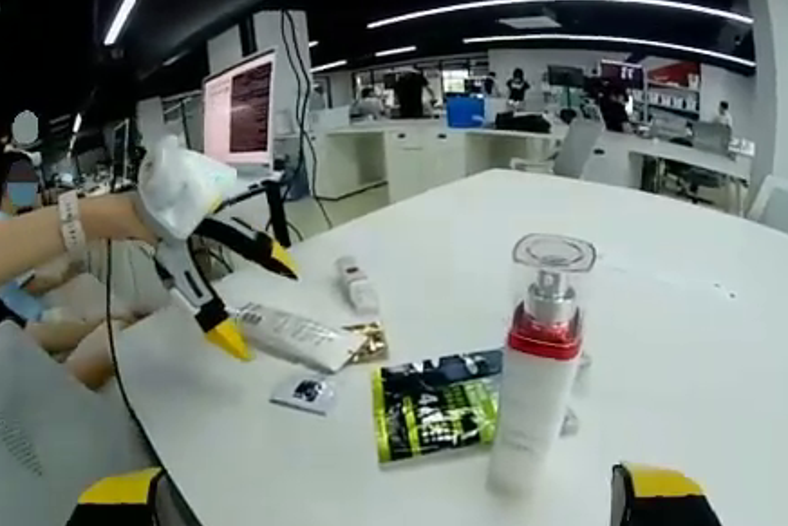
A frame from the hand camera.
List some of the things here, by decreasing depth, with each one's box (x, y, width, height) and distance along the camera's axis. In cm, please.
black television screen: [548, 65, 38, 24], 445.1 cm
blue box: [446, 96, 38, 32], 258.7 cm
gray mesh chair: [553, 117, 52, 62], 180.3 cm
computer monitor: [103, 119, 27, 64], 117.0 cm
computer monitor: [202, 49, 73, 117], 66.7 cm
small white bottle: [336, 257, 44, 59], 46.9 cm
white squeeze tube: [231, 304, 134, 70], 38.3 cm
green black packet: [372, 349, 130, 114], 30.5 cm
small white bottle: [488, 235, 108, 260], 17.0 cm

